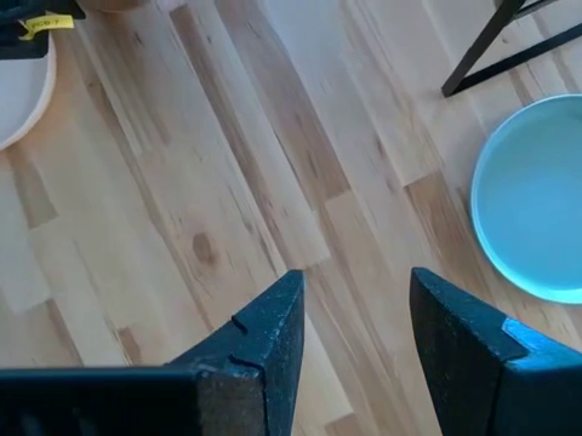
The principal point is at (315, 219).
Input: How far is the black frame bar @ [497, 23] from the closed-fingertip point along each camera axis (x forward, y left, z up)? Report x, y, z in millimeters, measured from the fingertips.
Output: 131, -96, 138
